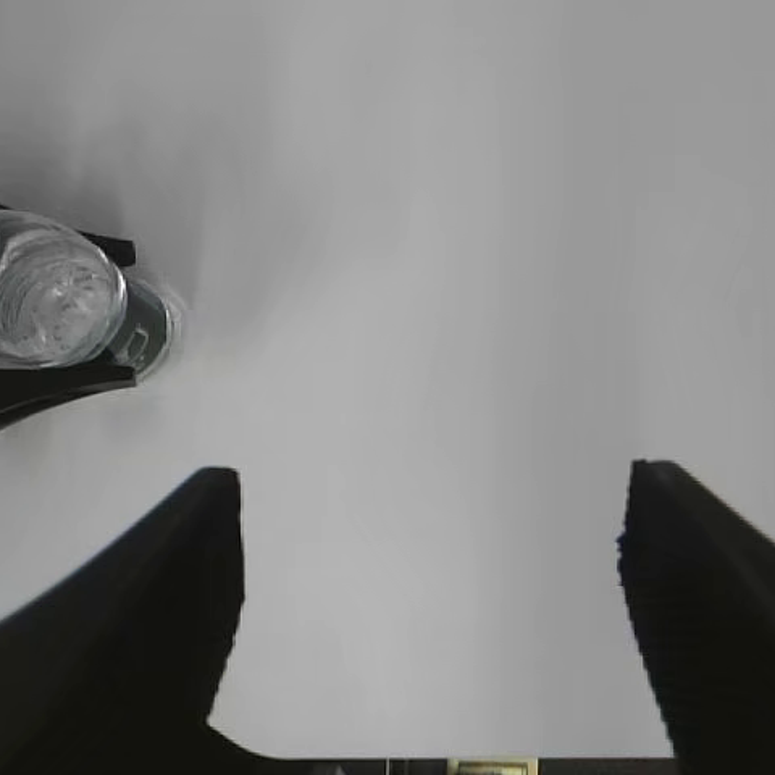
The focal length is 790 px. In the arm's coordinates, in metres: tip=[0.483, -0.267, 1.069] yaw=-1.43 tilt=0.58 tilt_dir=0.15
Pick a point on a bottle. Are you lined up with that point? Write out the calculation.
Bottle: at (41, 299)
Where the gripper would land: (432, 492)
Error right in the picture ≈ -0.149 m
Error up in the picture ≈ 0.077 m
Picture right, in the arm's axes = (cos(yaw), sin(yaw)) = (cos(-1.43), sin(-1.43)) = (0.140, -0.990)
Picture up, in the arm's axes = (-sin(yaw), cos(yaw)) = (0.990, 0.140)
Move = error right × picture right + error up × picture up = -0.149 × (0.140, -0.990) + 0.077 × (0.990, 0.140) = (0.055, 0.158) m
New position = tip + move = (0.483, -0.267) + (0.055, 0.158) = (0.538, -0.109) m
Distance to move = √(0.055² + 0.158²) = 0.167 m
Lined up (within 0.02 m)? 0.167 ≥ 0.02, so no
